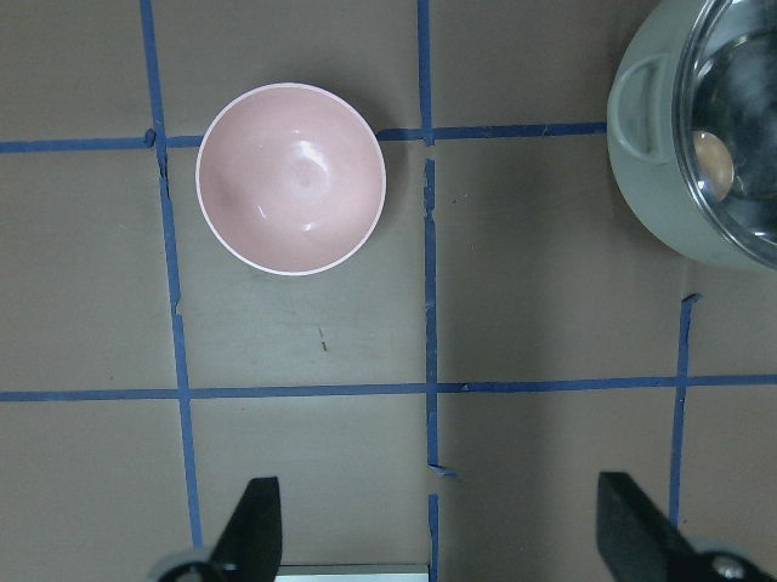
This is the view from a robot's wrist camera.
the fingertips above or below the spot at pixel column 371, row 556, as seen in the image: above
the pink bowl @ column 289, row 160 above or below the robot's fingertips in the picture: above
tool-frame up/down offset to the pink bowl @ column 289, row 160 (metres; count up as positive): 0.138
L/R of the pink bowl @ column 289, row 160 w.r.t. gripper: left
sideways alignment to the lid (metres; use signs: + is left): -0.253
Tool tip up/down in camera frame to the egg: up
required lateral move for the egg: right
